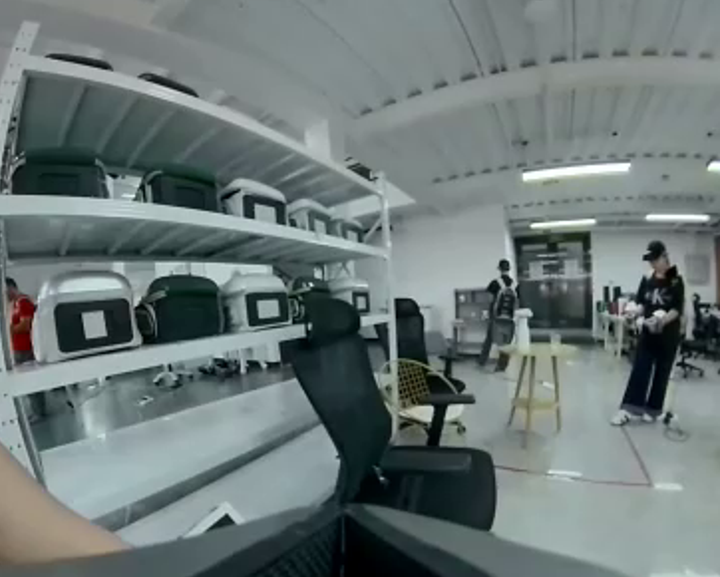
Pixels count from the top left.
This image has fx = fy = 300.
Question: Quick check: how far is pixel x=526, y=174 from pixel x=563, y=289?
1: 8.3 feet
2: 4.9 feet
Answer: 1

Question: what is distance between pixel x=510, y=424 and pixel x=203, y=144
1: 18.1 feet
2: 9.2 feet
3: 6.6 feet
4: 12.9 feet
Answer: 2

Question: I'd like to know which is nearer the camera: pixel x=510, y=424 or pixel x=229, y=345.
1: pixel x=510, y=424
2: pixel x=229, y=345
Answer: 2

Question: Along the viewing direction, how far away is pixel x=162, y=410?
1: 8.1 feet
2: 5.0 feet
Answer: 1

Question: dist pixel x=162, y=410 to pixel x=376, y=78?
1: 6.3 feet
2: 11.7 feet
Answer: 2

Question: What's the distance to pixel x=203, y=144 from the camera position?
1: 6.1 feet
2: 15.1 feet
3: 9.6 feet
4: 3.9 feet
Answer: 4

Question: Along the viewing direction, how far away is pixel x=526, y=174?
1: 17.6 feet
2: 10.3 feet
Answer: 2

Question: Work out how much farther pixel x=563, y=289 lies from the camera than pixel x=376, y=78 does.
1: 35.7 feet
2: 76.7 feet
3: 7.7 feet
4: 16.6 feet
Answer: 3

